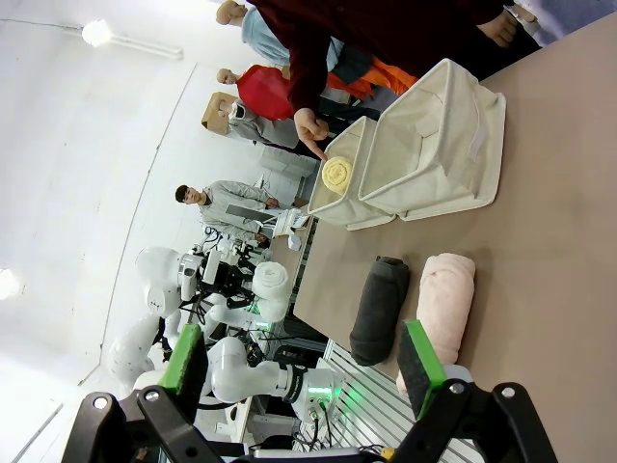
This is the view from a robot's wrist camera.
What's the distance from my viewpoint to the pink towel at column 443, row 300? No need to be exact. About 46 cm.
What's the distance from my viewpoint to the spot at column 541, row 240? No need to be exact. About 39 cm.
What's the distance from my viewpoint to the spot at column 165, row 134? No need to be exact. About 433 cm.
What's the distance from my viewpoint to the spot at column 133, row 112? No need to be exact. About 416 cm.
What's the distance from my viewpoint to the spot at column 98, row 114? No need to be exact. About 399 cm.
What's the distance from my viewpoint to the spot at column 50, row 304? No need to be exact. About 378 cm.
